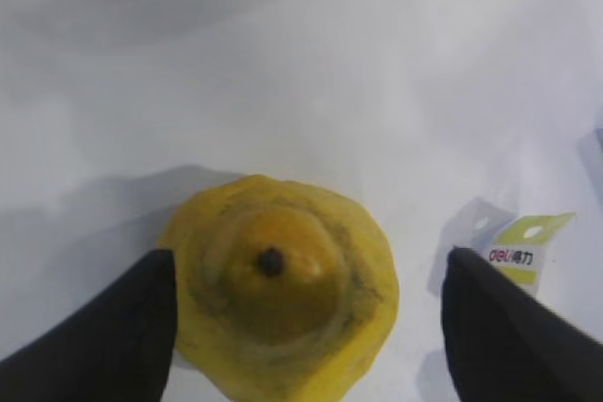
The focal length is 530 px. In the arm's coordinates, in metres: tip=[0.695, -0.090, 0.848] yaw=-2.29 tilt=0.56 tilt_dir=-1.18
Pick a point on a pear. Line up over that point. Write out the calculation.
Pear: at (280, 295)
Where the gripper would land: (310, 286)
Gap right in the image ≈ -0.009 m
Gap up in the image ≈ -0.001 m
Image right, in the arm's axes = (cos(yaw), sin(yaw)) = (cos(-2.29), sin(-2.29)) = (-0.659, -0.752)
Image up, in the arm's axes = (-sin(yaw), cos(yaw)) = (0.752, -0.659)
Move = gap right * image right + gap up * image up = -0.009 * (-0.659, -0.752) + (-0.001) * (0.752, -0.659) = (0.005, 0.007) m
Goal = tip + move = (0.695, -0.090) + (0.005, 0.007) = (0.700, -0.083) m
Length of the move = sqrt(0.005^2 + 0.007^2) = 0.009 m
Lined up before moving (within 0.02 m)? 0.009 < 0.02, so yes
